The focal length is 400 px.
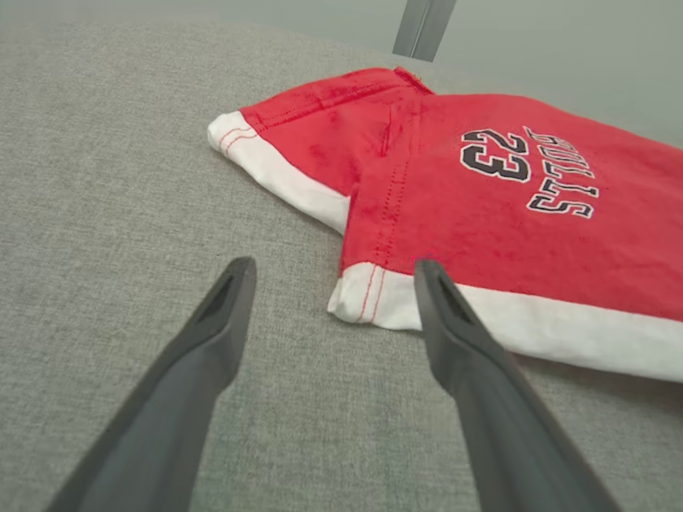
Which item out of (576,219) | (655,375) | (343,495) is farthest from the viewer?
(576,219)

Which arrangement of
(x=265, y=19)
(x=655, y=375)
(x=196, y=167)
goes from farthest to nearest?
1. (x=265, y=19)
2. (x=196, y=167)
3. (x=655, y=375)

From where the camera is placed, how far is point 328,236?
0.18 meters

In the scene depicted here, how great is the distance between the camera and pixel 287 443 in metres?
0.12

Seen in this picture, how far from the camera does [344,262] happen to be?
0.521ft

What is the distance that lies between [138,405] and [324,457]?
7.8cm

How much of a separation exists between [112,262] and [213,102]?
12.6 cm

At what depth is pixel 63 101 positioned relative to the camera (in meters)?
0.21

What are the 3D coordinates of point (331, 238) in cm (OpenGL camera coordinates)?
(-0.5, 0.8, -17.9)

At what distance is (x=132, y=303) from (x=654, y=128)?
464mm

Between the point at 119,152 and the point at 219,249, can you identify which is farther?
the point at 119,152

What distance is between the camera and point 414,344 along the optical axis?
6.13 inches

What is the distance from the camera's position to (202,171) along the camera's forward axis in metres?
0.19

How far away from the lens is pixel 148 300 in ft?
0.47

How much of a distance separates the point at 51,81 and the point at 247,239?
0.17 meters

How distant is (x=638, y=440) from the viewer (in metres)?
0.15

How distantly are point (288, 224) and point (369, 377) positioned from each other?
7.6 centimetres

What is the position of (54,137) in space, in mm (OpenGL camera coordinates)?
(-142, 59, -186)

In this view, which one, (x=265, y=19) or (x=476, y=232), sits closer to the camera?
(x=476, y=232)

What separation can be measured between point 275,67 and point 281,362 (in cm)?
22.4

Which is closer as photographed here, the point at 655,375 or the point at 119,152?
the point at 655,375

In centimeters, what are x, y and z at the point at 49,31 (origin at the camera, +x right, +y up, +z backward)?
(-20.8, 16.1, -26.4)

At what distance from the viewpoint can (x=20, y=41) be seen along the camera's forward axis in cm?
24.7
